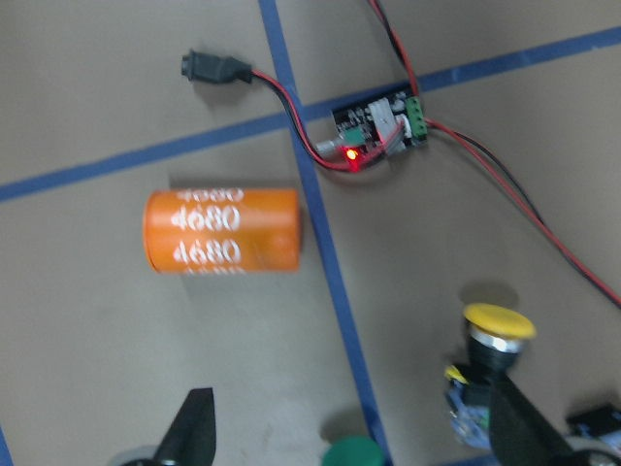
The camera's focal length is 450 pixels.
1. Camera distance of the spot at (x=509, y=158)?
276 millimetres
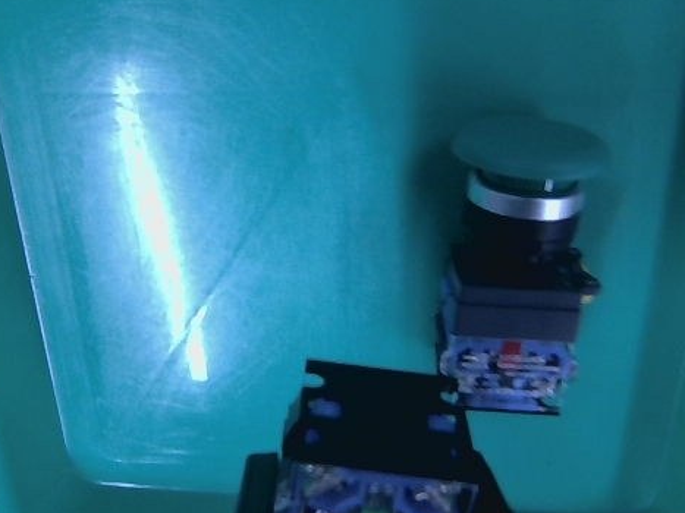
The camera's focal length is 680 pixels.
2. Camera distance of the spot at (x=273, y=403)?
237 millimetres
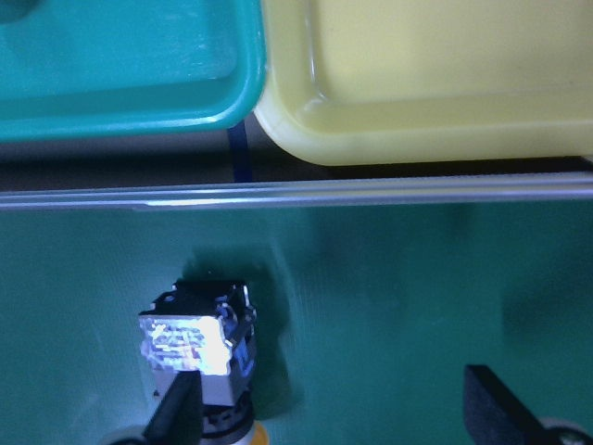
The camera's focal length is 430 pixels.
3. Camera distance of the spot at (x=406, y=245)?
154 millimetres
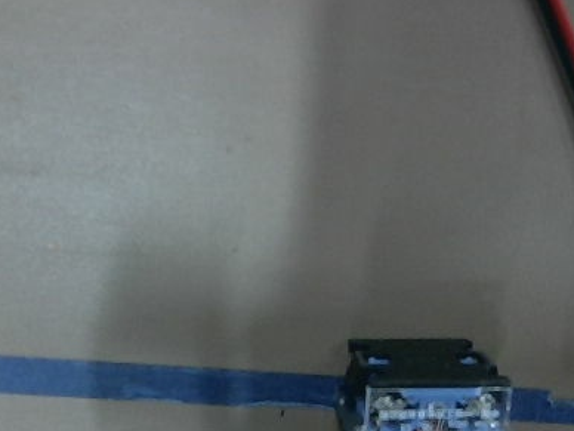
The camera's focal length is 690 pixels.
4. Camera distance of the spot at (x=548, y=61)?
163 millimetres
